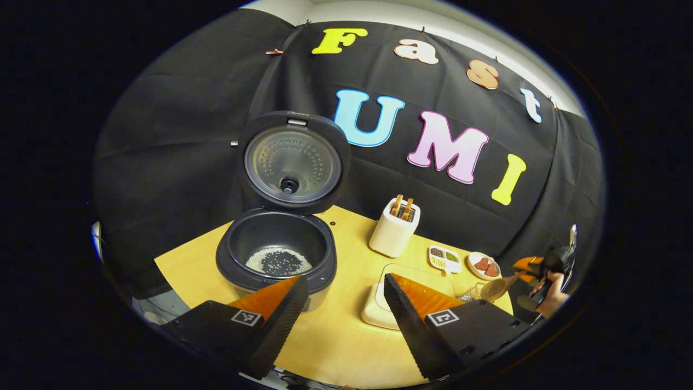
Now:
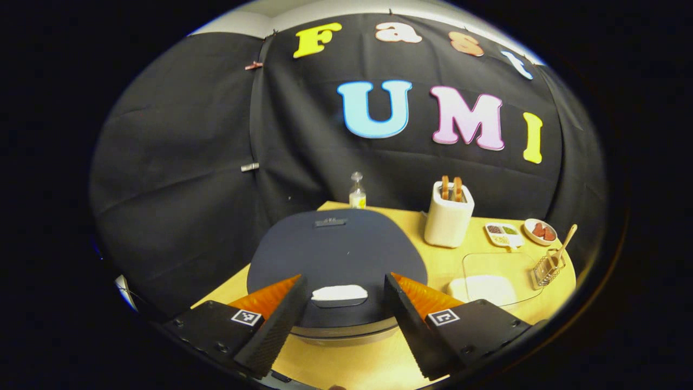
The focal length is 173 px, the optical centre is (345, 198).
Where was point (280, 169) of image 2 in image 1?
hidden
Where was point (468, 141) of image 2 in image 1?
[439, 168]
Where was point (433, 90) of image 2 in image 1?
[423, 113]
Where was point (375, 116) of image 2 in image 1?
[361, 125]
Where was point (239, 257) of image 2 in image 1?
[205, 223]
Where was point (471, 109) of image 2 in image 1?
[453, 139]
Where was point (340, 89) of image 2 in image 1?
[339, 93]
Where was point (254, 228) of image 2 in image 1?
[225, 200]
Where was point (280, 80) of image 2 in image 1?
[291, 72]
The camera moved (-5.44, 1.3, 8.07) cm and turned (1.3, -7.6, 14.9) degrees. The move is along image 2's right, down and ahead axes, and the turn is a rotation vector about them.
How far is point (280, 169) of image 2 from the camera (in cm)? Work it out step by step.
Same point in image 1: hidden, so can't triangulate
Depth ≈ 83.8 cm
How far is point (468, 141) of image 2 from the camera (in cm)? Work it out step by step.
Same point in image 1: (439, 168)
Lens distortion: too large to triangulate
Depth ≈ 55.7 cm
